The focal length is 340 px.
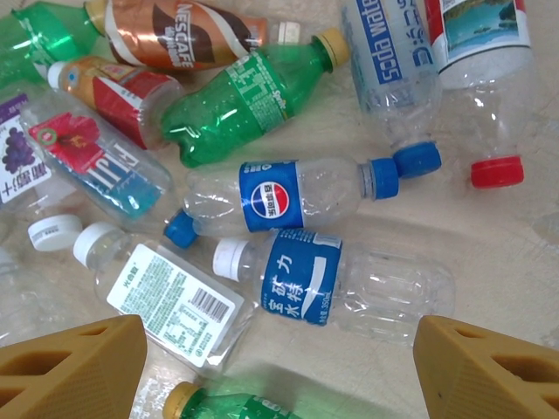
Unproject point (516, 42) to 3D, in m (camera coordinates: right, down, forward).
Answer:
(0.157, -0.109, 0.224)

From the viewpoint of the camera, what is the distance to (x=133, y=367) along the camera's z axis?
8.9cm

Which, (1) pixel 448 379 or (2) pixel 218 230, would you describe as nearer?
(1) pixel 448 379

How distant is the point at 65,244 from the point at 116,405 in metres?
0.277

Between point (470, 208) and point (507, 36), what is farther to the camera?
point (470, 208)

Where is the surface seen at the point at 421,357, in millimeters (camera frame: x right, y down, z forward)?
(38, 40, 90)

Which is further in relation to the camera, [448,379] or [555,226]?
[555,226]

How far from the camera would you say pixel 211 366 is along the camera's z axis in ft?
0.803

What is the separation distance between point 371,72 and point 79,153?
224 mm

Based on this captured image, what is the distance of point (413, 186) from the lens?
279 mm

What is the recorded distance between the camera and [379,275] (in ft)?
0.706

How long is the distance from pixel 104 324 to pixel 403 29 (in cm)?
25.9

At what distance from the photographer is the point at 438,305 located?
20.7 cm

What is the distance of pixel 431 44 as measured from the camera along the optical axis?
0.841 ft

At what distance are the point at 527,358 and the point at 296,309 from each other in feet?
0.533

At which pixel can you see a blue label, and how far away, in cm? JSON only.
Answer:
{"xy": [301, 278], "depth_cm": 22.0}

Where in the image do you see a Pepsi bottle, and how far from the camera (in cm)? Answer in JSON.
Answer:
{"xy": [288, 192], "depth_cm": 24.1}

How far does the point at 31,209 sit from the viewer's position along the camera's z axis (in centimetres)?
30.0

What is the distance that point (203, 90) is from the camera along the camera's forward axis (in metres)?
0.267
